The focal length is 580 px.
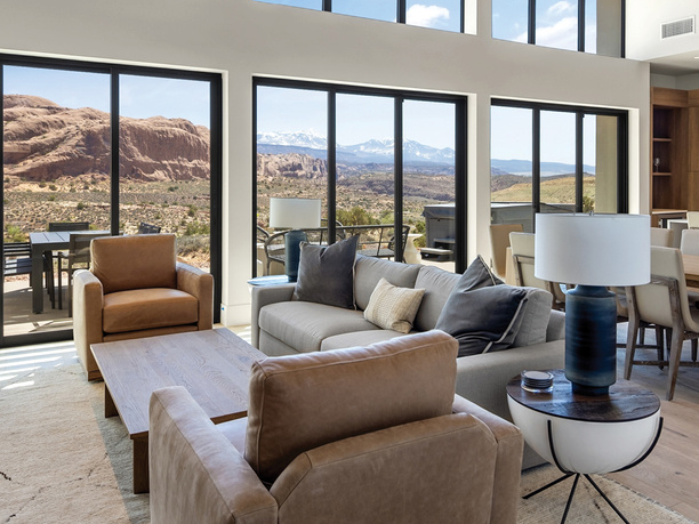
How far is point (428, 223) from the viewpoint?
6.57 m

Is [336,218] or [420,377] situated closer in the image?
[420,377]

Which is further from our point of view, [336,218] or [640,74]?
[640,74]

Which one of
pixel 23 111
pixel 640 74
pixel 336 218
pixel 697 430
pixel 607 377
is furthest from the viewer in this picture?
pixel 640 74

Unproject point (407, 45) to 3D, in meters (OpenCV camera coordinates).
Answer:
(0.59, -2.27, 5.94)

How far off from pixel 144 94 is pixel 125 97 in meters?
0.17

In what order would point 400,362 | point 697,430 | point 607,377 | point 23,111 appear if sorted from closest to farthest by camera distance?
point 400,362
point 607,377
point 697,430
point 23,111

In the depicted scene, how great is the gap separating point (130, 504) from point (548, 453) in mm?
1619

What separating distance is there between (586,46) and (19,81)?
262 inches

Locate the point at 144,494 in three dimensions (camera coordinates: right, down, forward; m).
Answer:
(-0.85, 0.95, 2.45)

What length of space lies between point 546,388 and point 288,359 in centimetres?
131

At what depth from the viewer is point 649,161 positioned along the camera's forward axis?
792cm

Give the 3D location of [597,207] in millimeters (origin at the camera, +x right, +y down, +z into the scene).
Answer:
(3271, -755, 7949)

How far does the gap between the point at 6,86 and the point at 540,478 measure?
444 cm

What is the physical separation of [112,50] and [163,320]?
225 cm

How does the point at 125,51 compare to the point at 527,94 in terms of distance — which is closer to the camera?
the point at 125,51

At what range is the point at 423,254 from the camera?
21.6ft

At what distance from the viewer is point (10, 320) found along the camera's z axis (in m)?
4.52

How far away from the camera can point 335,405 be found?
4.72ft

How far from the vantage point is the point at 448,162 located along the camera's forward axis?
6.64m

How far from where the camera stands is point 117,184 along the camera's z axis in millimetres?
4779

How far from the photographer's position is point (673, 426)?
10.8ft

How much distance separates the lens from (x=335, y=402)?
1.44 meters
